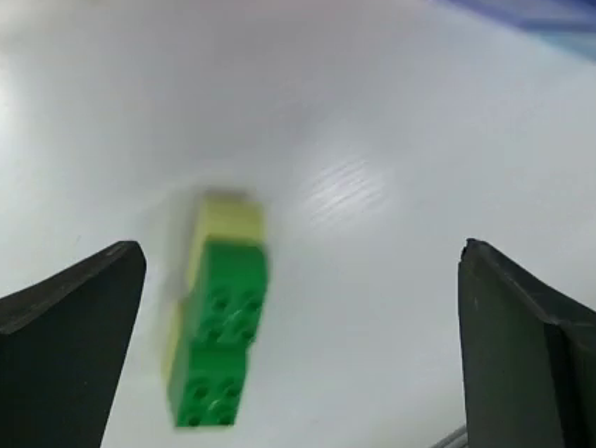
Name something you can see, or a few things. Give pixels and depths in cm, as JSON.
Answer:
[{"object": "pale yellow brick", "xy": [228, 221], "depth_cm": 27.8}]

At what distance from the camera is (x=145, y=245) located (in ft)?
0.956

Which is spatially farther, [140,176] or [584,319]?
[140,176]

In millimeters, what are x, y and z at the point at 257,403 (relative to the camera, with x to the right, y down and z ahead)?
(-25, 112, 351)

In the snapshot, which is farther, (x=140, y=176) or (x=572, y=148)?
(x=572, y=148)

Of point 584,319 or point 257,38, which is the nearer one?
point 584,319

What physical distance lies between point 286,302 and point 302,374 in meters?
0.054

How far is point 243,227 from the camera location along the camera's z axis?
0.920 ft

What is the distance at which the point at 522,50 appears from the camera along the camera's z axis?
0.338 meters

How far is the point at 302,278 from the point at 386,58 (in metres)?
0.136

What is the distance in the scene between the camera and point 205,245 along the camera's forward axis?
0.272 metres

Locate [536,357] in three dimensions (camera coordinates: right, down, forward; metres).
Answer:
(0.037, 0.021, 0.087)

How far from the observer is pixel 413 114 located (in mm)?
324

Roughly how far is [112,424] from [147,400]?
0.90 inches

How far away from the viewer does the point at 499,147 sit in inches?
13.99

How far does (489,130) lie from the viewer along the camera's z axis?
1.141 feet

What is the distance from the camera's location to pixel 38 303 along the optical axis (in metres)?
0.099

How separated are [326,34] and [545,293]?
0.722ft
